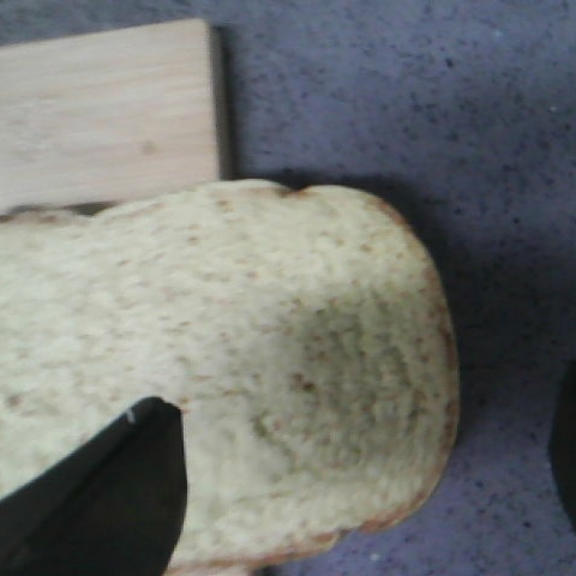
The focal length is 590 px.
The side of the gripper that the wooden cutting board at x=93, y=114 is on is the left.
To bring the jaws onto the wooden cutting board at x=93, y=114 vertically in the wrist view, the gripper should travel 5.0 cm up.
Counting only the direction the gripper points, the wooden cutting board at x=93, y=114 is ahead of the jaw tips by 11.3 cm.
